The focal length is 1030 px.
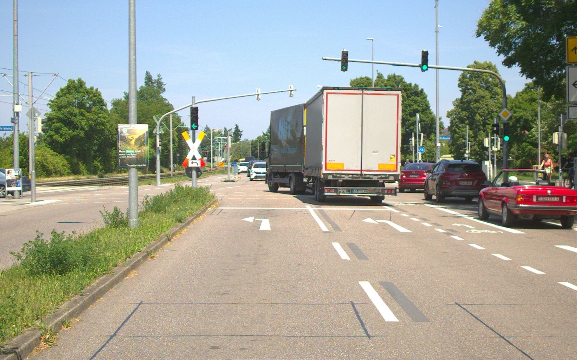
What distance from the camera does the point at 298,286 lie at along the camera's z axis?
488 inches

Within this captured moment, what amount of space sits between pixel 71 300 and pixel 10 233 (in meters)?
11.4

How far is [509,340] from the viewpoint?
886 cm

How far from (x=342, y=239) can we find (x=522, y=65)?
71.6 ft

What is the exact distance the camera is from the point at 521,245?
61.7 feet

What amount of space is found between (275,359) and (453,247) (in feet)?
35.2

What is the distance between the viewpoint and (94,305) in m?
10.4

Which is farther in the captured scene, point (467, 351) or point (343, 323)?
point (343, 323)

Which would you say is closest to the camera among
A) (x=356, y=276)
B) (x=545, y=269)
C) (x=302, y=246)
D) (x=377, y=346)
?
(x=377, y=346)

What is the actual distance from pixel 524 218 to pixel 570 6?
1463cm

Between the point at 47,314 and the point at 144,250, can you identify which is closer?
the point at 47,314

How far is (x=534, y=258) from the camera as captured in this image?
16.3 m

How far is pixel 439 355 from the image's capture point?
8.16 metres

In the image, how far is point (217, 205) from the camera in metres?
30.0

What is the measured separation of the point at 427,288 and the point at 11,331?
6262 millimetres

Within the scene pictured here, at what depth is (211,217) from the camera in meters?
25.7

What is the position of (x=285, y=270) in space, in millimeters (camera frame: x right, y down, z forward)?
(-12, 1283, 14137)

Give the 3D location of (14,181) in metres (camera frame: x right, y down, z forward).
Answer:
(-12.90, 0.23, 48.77)

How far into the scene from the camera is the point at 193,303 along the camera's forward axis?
36.3 ft

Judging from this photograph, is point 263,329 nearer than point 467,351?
No

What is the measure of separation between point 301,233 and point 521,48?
2021cm

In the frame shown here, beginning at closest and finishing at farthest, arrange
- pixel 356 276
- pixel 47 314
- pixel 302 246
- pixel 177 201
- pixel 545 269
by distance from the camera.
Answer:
pixel 47 314 < pixel 356 276 < pixel 545 269 < pixel 302 246 < pixel 177 201

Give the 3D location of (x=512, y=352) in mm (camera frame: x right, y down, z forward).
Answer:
(1841, 1427, 8383)
